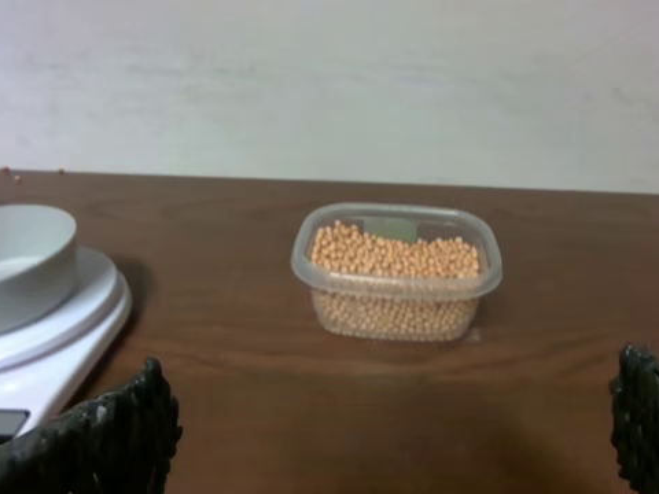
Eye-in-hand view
- How far is the white scale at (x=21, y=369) beyond where the jaws currently end, along the gripper axis (meters)? Leave out the unit.
= 0.156
- how much to nudge the hand left or right for the bowl at (x=11, y=240)
I need it in meters. Leave out the unit. Positive means right.
= -0.296
- sideways offset the white scale vs gripper
I need it in meters. Leave out the unit. Count right as positive.
= -0.240
